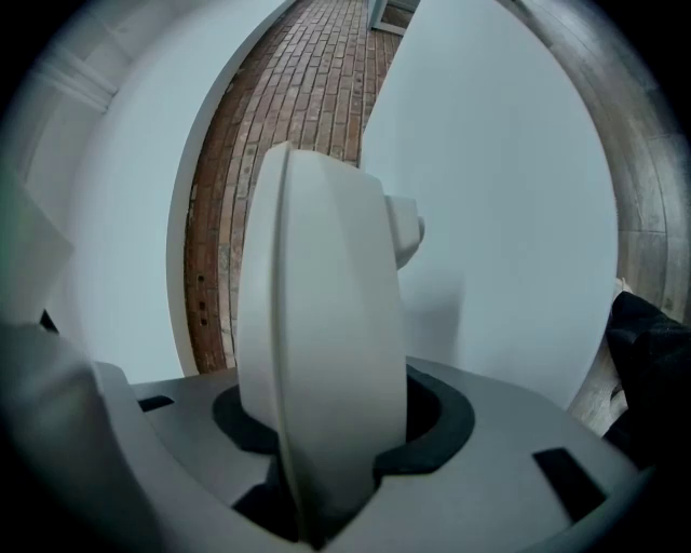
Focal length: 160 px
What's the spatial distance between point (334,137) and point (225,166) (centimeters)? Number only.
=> 46.8
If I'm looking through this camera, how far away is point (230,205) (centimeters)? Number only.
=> 54.3
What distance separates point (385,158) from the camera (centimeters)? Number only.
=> 29.3
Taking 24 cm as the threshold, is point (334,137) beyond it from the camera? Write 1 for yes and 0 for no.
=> 1
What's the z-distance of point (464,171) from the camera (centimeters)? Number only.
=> 10.5
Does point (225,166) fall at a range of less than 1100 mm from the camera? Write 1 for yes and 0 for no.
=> 1
